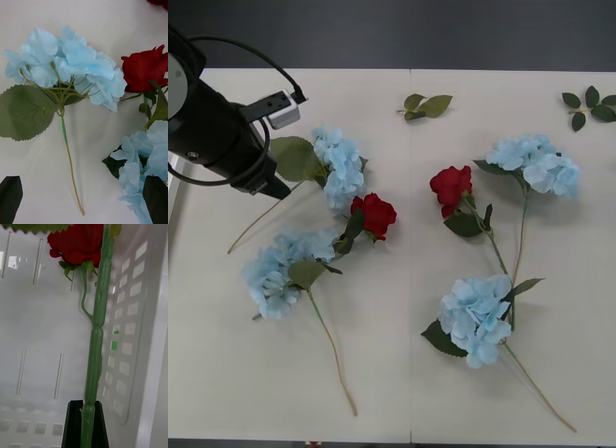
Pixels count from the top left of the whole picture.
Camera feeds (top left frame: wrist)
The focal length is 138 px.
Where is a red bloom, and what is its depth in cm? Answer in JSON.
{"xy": [145, 73], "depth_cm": 19.3}
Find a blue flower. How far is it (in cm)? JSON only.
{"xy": [66, 66], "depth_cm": 15.3}
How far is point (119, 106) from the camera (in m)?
0.252
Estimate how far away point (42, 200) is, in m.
0.249
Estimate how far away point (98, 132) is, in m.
0.251
